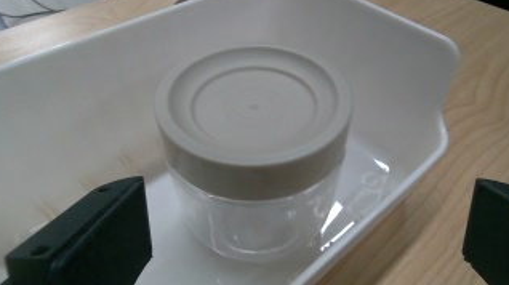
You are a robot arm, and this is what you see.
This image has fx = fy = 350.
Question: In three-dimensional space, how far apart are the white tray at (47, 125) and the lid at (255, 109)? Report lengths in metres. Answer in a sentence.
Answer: My estimate is 0.107m.

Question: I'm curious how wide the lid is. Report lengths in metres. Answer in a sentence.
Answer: That'd be about 0.070m.

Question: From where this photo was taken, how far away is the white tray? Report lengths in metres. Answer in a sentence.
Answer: Its depth is about 0.169m.

